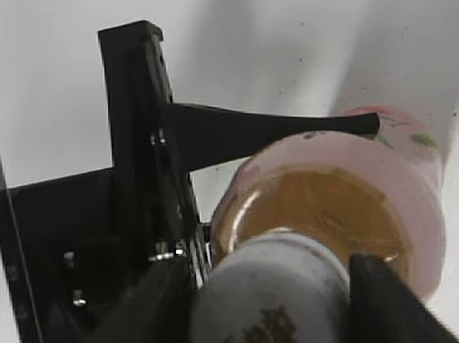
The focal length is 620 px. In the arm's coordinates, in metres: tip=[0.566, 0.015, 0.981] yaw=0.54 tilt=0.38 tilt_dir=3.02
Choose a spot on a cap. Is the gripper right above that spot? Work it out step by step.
Cap: at (265, 329)
Going straight down, the gripper lands at: (272, 303)
Error right in the image ≈ 0.004 m
Error up in the image ≈ 0.002 m
Image right, in the arm's axes = (cos(yaw), sin(yaw)) = (cos(0.54), sin(0.54)) = (0.858, 0.514)
Image up, in the arm's axes = (-sin(yaw), cos(yaw)) = (-0.514, 0.858)
Move = error right × image right + error up × image up = 0.004 × (0.858, 0.514) + 0.002 × (-0.514, 0.858) = (0.002, 0.004) m
New position = tip + move = (0.566, 0.015) + (0.002, 0.004) = (0.568, 0.019) m
Distance to move = √(0.002² + 0.004²) = 0.004 m
Lined up (within 0.02 m)? 0.004 < 0.02, so yes
